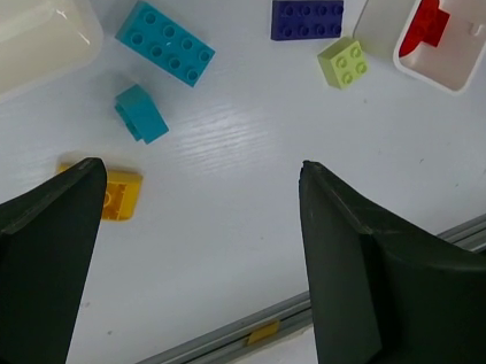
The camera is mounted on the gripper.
Query: Seen from the wrist camera, if the gripper carried a box over to the dark purple brick at 302,18, which way would the gripper move, right or left?
Result: Right
Query: Turning the camera which way, right or left, would succeed in moving the cyan lego at 149,32 toward the centre of the frame?
Result: Left
Query: Suppose the picture is mirrored left-to-right. Is the cyan lego at 149,32 then to the left or right of the dark purple brick at 302,18?
Result: Right
